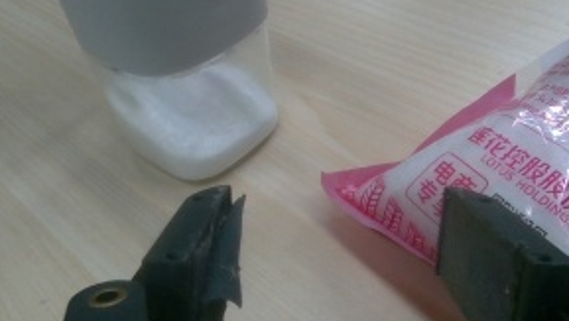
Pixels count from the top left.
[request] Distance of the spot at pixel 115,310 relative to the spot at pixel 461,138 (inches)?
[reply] Just about 5.5 inches.
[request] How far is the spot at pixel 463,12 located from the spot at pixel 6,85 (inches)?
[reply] My estimate is 12.6 inches.
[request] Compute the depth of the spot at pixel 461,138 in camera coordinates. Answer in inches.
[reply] I'd estimate 6.4 inches.
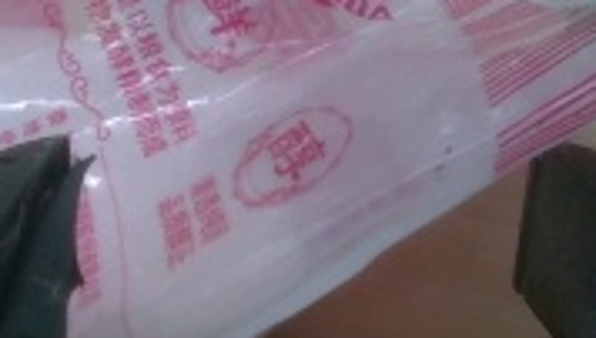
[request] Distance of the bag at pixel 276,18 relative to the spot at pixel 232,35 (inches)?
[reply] Just about 0.3 inches.
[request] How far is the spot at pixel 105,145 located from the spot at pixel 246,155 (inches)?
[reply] My estimate is 0.9 inches.
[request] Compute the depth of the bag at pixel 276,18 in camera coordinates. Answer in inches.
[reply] I'd estimate 5.0 inches.
